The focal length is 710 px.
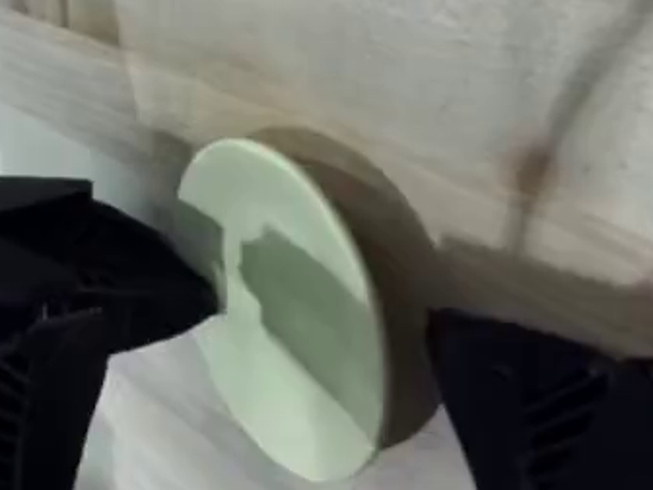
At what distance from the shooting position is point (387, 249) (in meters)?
0.213

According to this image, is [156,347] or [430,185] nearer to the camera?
[430,185]

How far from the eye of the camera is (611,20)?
0.158m

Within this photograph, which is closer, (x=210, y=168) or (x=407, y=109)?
(x=407, y=109)

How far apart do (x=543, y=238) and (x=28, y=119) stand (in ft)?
0.802

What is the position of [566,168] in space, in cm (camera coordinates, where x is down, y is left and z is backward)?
(-1.8, -5.6, -17.3)

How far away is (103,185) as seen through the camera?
29.9 cm

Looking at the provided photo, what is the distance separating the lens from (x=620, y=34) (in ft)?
0.516

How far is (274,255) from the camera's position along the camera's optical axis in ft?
0.739

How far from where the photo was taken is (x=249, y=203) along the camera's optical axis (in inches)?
8.91

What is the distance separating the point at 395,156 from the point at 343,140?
0.061 ft

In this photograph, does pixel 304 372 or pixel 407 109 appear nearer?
pixel 407 109

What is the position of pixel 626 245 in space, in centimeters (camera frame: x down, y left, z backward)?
(0.0, -6.8, -17.0)

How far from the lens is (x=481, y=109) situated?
182mm

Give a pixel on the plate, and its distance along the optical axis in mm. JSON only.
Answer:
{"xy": [288, 304], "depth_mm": 227}

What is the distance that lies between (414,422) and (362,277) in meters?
0.061

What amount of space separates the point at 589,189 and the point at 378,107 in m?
0.061

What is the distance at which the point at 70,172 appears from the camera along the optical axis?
31.2cm
